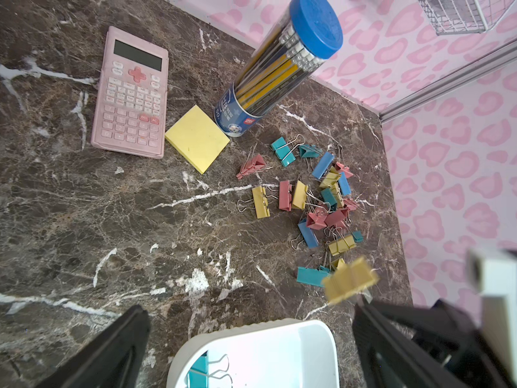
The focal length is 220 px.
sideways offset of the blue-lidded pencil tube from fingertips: right by 53 mm
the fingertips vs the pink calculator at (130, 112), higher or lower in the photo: lower
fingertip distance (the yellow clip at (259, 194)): 283 mm
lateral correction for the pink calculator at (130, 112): left
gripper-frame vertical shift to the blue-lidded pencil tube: up by 119 mm
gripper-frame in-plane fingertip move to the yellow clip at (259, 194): right by 14 mm, then down by 83 mm
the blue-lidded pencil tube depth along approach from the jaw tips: 195 mm
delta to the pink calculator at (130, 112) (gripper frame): left by 157 mm, then up by 49 mm, then forward by 234 mm
